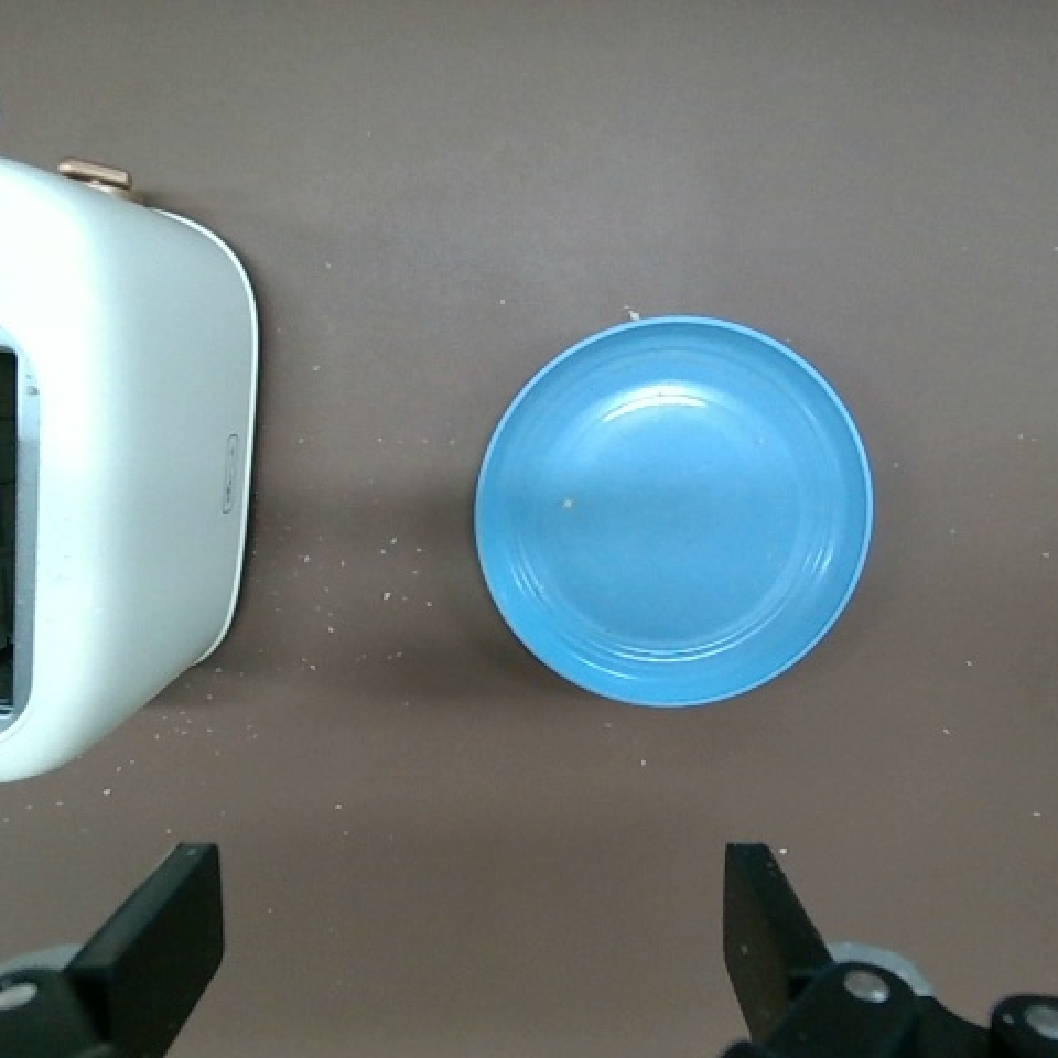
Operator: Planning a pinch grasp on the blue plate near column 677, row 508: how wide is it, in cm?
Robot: 19.7 centimeters
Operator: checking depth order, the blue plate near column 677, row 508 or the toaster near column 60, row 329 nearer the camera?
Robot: The toaster
